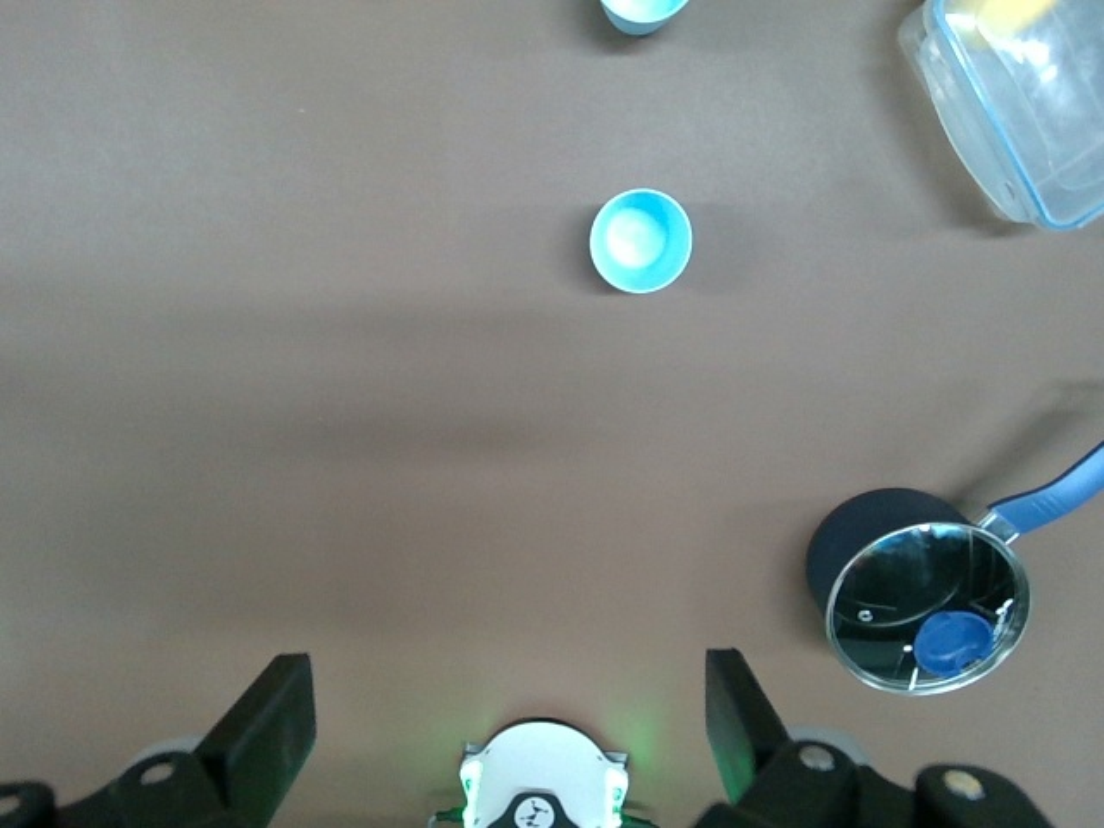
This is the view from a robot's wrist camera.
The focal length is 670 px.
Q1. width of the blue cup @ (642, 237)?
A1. 8.0 centimeters

